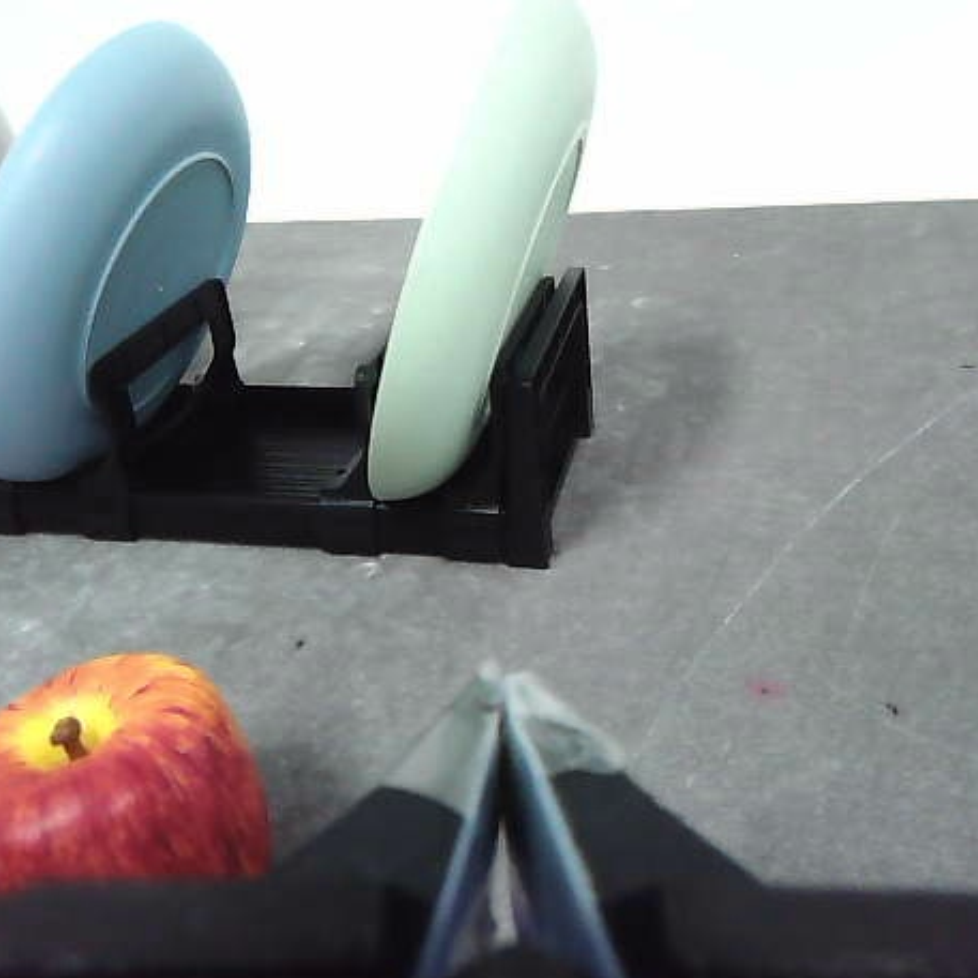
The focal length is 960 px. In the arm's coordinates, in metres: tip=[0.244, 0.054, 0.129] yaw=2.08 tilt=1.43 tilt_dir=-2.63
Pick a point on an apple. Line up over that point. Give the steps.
Apple: at (103, 780)
Spot straight below the gripper: below the picture
Offset right in the picture ≈ -0.088 m
Offset up in the picture ≈ 0.047 m
Picture right, in the arm's axes = (cos(yaw), sin(yaw)) = (cos(2.08), sin(2.08)) = (-0.487, 0.873)
Picture up, in the arm's axes = (-sin(yaw), cos(yaw)) = (-0.873, -0.487)
Move = offset right × picture right + offset up × picture up = -0.088 × (-0.487, 0.873) + 0.047 × (-0.873, -0.487) = (0.002, -0.100) m
Target = tip + move = (0.244, 0.054) + (0.002, -0.100) = (0.246, -0.046) m
Length of the move = √(0.002² + (-0.100)²) = 0.100 m
Lined up before moving (within 0.02 m)? 0.100 ≥ 0.02, so no
